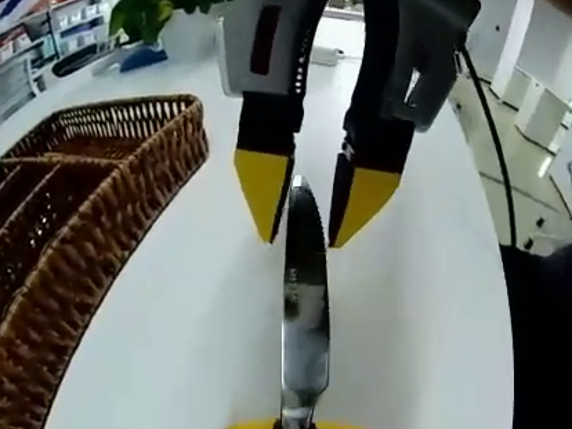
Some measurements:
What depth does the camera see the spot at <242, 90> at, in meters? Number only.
0.098
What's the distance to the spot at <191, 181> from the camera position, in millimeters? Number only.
225
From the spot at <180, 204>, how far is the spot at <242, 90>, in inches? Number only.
5.1
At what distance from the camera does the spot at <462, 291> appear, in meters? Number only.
0.155
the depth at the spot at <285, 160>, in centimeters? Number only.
11.7
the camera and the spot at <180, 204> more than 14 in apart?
No
